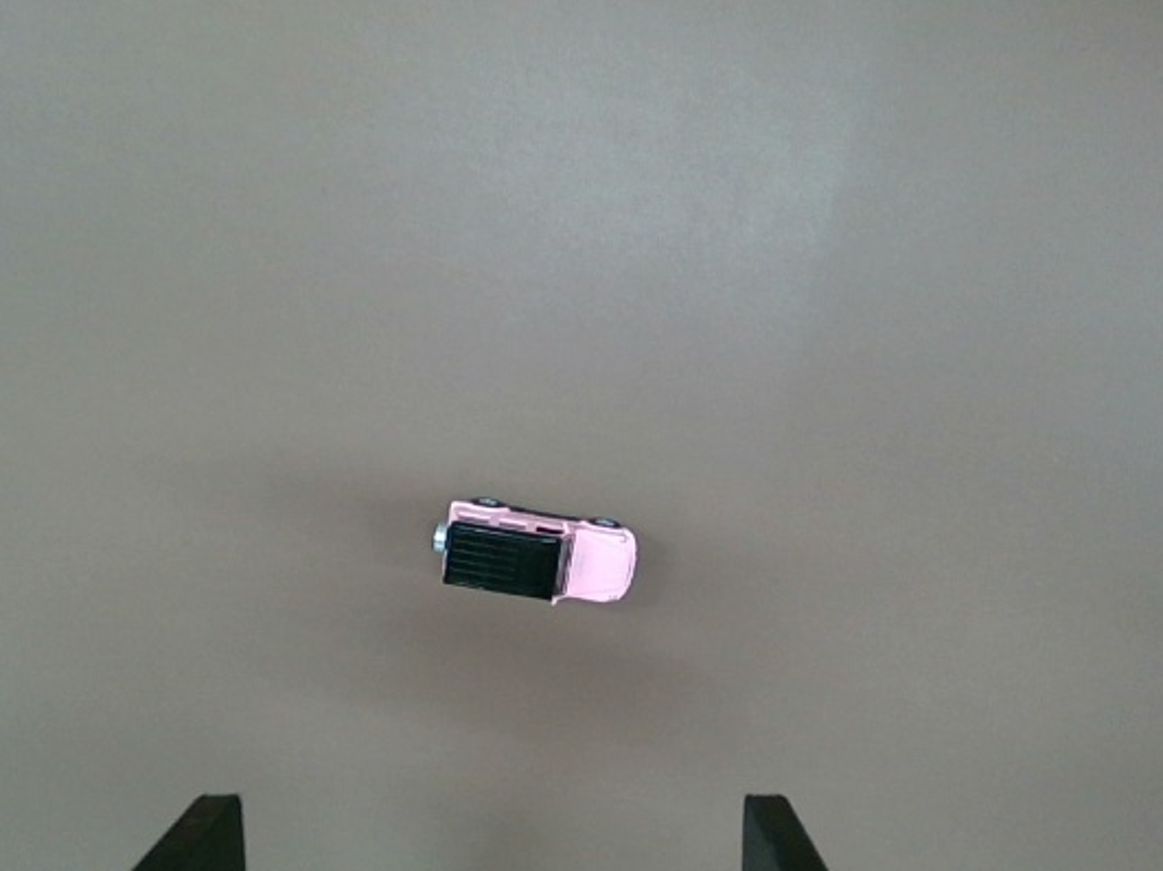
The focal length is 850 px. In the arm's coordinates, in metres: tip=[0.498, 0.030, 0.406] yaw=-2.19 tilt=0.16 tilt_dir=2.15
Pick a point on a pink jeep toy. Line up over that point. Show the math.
Pink jeep toy: pixel (502, 548)
Going straight down, the gripper lands at: (569, 440)
Gap right in the image ≈ -0.041 m
Gap up in the image ≈ -0.060 m
Image right, in the arm's axes = (cos(yaw), sin(yaw)) = (cos(-2.19), sin(-2.19)) = (-0.580, -0.814)
Image up, in the arm's axes = (-sin(yaw), cos(yaw)) = (0.814, -0.580)
Move = gap right × image right + gap up × image up = -0.041 × (-0.580, -0.814) + (-0.060) × (0.814, -0.580) = (-0.025, 0.068) m
Goal = tip + move = (0.498, 0.030) + (-0.025, 0.068) = (0.473, 0.098) m
Distance to move = √((-0.025)² + 0.068²) = 0.072 m
Lined up to begin with (within 0.02 m)? 0.072 ≥ 0.02, so no
